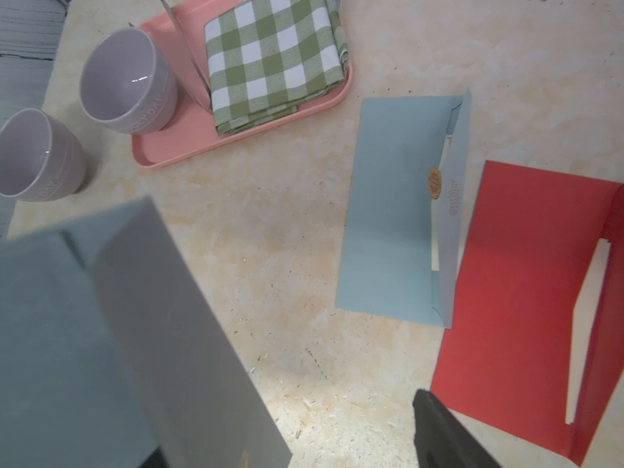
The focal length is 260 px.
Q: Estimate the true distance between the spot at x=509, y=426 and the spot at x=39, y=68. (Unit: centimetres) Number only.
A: 82.6
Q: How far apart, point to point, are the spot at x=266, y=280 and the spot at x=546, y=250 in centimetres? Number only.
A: 27.1
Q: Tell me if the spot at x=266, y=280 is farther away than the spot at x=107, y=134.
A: No
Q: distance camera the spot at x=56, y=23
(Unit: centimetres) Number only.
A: 51.0
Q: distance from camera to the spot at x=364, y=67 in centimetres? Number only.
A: 30.8
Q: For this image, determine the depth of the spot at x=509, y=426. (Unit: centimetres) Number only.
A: 20.9
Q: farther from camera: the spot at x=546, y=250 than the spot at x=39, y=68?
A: No
